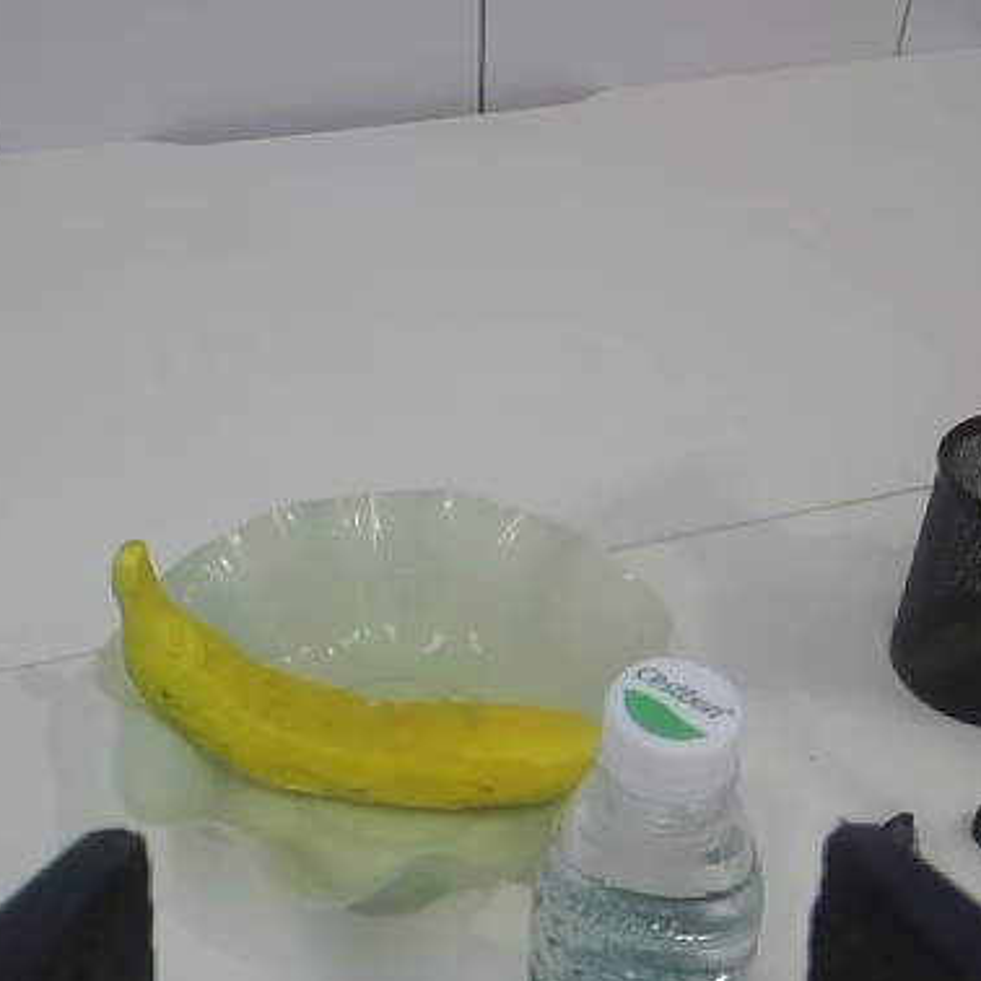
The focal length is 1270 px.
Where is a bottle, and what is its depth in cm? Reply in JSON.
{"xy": [642, 964], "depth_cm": 31.8}
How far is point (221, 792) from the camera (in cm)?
48.9
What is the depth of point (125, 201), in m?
0.958
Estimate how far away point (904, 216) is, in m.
0.935
